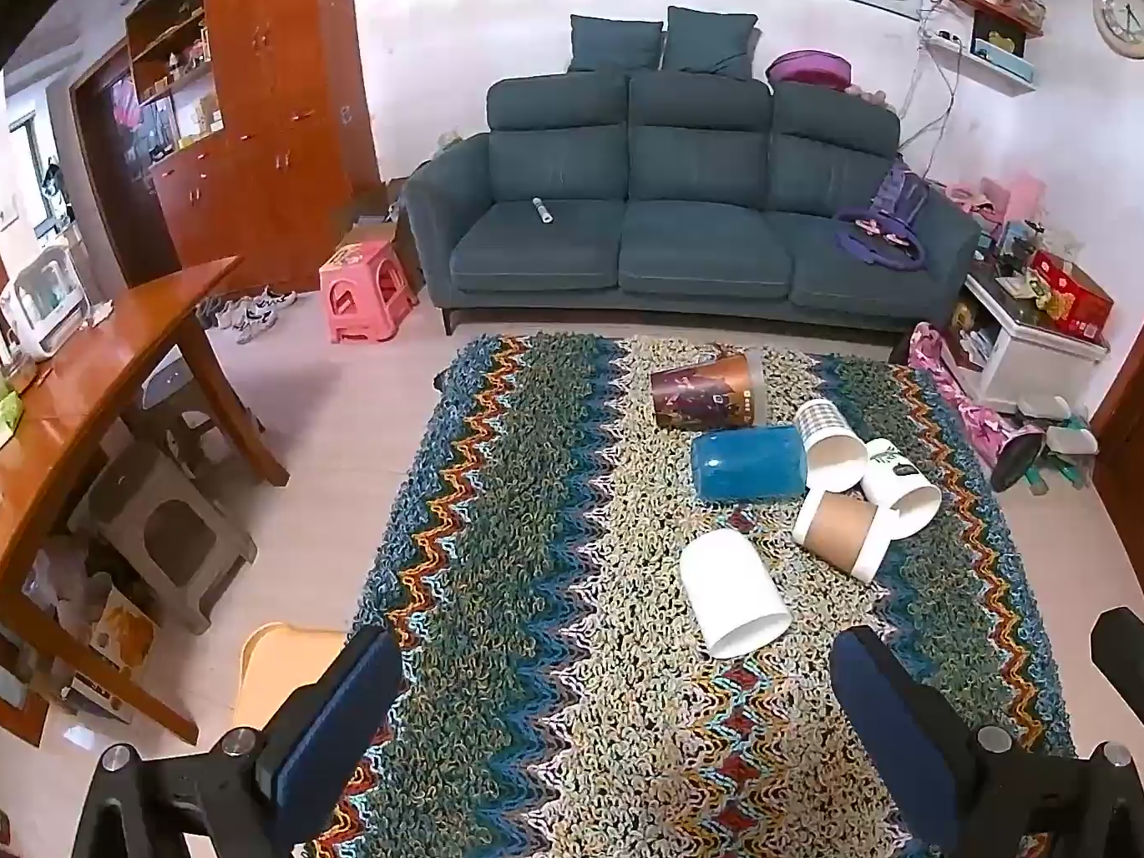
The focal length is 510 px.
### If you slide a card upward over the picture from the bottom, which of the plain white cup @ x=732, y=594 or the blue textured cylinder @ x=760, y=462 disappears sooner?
the plain white cup

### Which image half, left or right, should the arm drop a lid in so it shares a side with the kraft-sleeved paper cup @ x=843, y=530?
right

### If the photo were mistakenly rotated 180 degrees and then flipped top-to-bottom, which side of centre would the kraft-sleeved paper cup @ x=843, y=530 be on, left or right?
left

